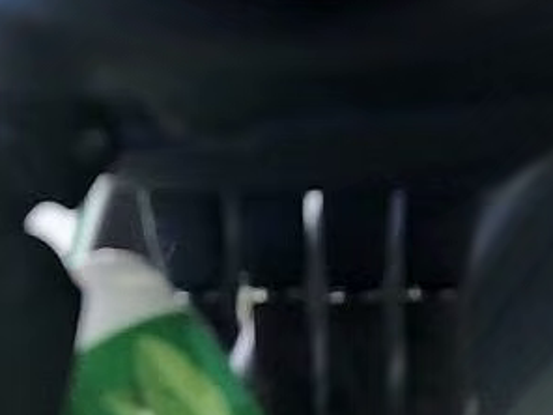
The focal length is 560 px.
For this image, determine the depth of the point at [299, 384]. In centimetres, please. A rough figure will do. about 10cm
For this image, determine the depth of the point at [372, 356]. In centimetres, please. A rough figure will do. about 10cm
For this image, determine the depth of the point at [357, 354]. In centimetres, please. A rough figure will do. about 10cm
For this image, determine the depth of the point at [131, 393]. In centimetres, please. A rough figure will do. about 9cm
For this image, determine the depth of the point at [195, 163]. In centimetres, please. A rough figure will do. about 7cm
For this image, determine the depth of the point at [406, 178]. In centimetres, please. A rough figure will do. about 7cm
